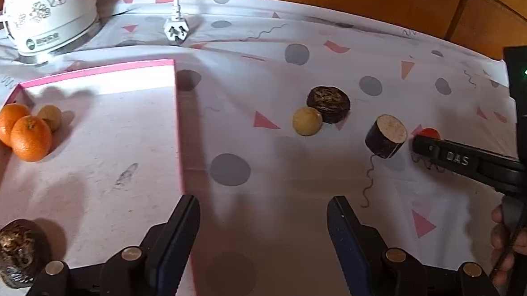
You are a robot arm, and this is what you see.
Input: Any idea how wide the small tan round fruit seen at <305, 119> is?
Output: 27 millimeters
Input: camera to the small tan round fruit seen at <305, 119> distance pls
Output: 234 millimeters
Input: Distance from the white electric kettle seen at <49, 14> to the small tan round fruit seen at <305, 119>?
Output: 342 millimeters
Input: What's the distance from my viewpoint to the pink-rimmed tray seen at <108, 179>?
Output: 177 millimeters
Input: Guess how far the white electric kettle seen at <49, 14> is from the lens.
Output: 254 millimeters
